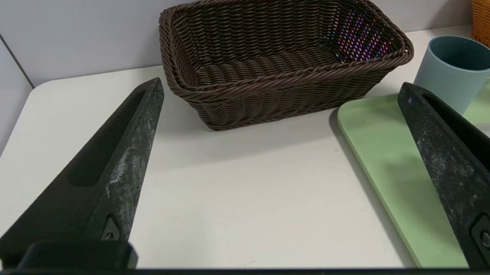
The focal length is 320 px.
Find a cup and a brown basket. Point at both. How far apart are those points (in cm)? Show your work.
Cup: pixel (463, 59), depth ~ 38.6 cm
Brown basket: pixel (278, 54), depth ~ 52.5 cm
Difference across the image ~ 21.8 cm
Depth difference = 52.5 - 38.6 = 13.9 cm
Straight-line distance = sqrt(difference across the image**2 + depth difference**2) = sqrt(21.8**2 + 13.9**2) = 25.9 cm
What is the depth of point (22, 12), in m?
0.422
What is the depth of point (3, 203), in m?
0.346
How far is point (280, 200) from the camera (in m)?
0.343
